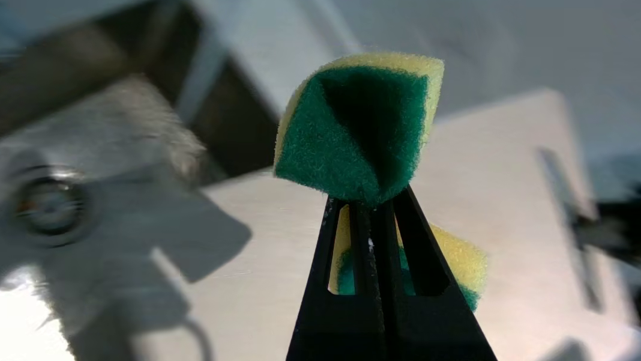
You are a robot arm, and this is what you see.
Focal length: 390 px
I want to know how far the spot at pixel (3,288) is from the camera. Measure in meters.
0.513 meters
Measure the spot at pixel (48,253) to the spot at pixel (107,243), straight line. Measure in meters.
0.074 meters
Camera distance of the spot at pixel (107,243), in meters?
0.598 meters
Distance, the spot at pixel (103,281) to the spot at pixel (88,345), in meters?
0.088 meters
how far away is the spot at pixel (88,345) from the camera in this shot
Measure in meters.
0.539 meters
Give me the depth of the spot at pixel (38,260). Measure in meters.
0.544 meters
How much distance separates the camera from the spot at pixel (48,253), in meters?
0.553 meters
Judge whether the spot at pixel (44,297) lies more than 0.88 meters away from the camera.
no
